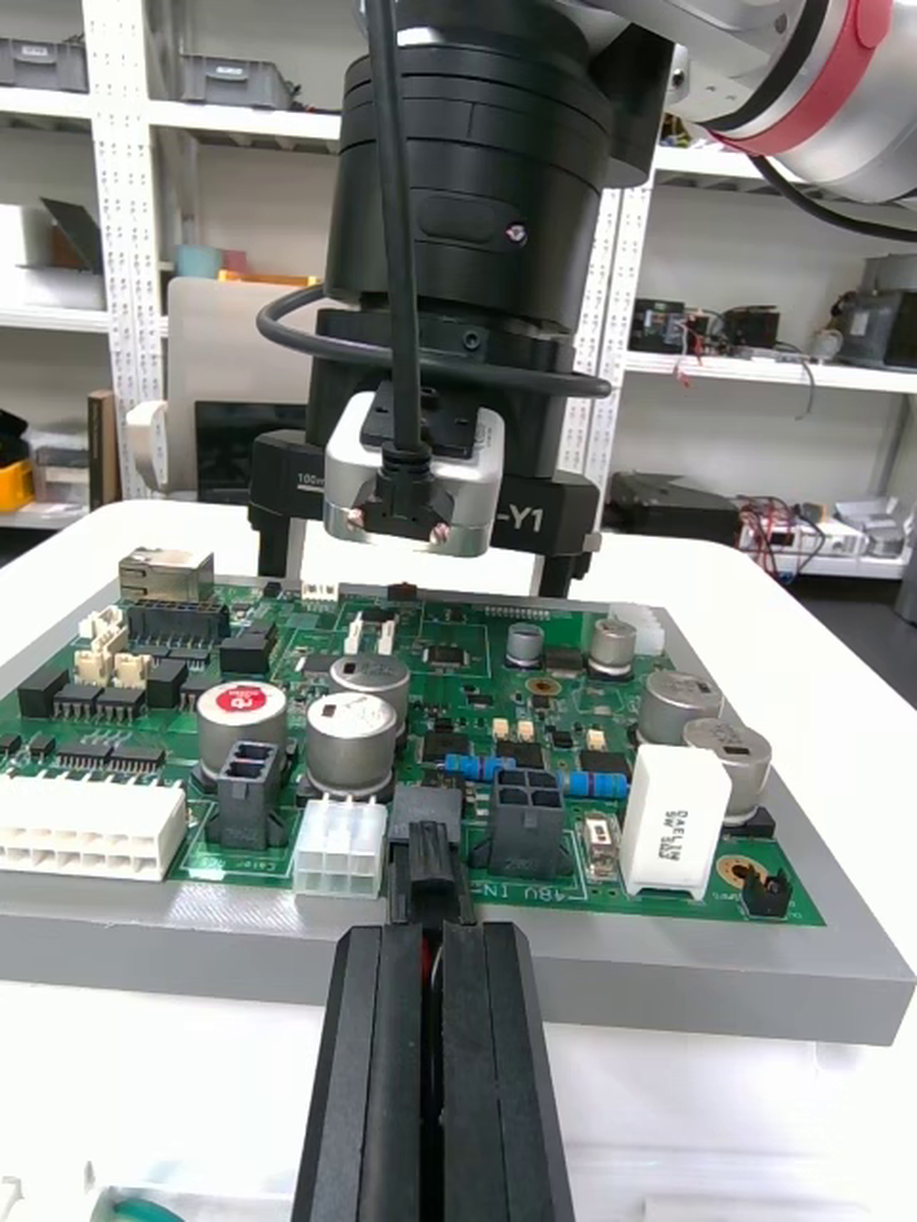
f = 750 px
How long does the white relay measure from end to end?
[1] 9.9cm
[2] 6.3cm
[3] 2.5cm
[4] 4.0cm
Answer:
3
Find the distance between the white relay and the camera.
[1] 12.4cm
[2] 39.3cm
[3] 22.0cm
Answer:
1
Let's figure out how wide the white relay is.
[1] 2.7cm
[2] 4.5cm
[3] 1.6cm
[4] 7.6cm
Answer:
3
